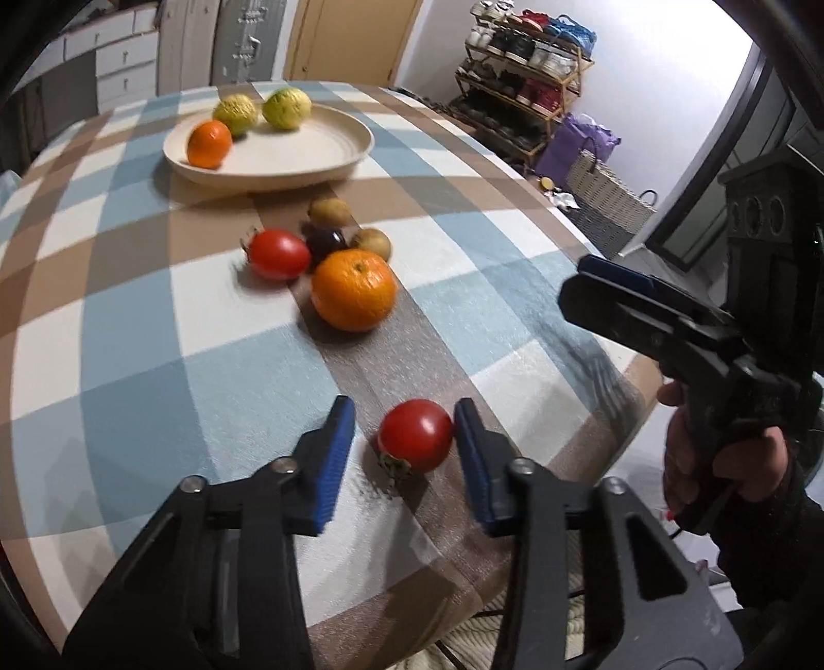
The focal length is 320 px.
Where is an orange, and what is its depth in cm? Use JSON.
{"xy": [353, 284], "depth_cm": 14.0}
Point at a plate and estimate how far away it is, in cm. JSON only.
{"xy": [330, 143], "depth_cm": 28.3}
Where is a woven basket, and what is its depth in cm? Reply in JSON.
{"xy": [590, 180], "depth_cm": 86.5}
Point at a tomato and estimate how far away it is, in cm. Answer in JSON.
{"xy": [416, 433], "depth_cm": 11.2}
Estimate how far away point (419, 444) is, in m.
0.111
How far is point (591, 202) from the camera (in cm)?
90.4
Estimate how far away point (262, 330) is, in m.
0.147
